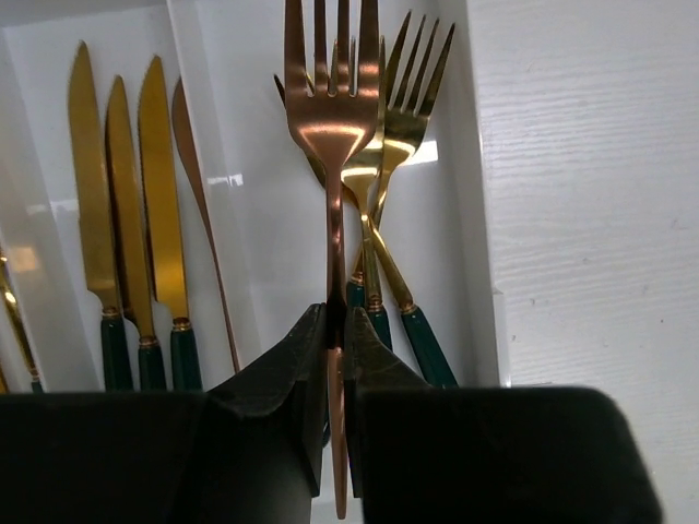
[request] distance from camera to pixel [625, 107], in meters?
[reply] 0.183 m.
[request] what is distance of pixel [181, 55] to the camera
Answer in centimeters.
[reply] 16.4 cm.
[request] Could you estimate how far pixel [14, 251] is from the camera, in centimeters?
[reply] 16.7 cm.
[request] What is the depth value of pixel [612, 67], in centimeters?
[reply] 17.9 cm.
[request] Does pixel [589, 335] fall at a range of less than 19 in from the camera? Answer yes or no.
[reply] Yes.
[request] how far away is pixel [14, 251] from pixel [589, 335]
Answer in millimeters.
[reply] 253 mm.
